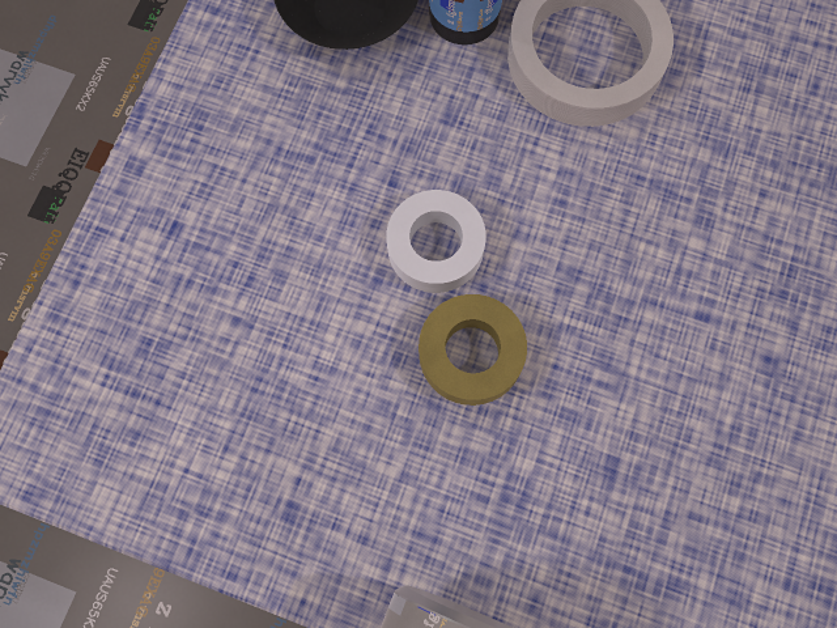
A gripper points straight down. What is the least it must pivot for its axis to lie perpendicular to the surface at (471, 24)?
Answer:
Roughly 90 degrees
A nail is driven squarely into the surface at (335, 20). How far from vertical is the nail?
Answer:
Roughly 0 degrees
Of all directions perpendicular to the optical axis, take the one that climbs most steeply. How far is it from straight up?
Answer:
Roughly 75 degrees
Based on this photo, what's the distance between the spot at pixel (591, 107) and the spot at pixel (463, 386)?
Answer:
Roughly 19.1 cm
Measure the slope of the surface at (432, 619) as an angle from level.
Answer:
Roughly 29 degrees
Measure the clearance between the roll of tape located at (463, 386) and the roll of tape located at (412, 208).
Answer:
Roughly 1.0 cm
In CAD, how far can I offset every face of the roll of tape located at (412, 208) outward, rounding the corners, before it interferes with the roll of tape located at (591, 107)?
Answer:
Roughly 8.5 cm
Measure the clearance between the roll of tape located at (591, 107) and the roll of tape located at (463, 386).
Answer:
Roughly 13.3 cm
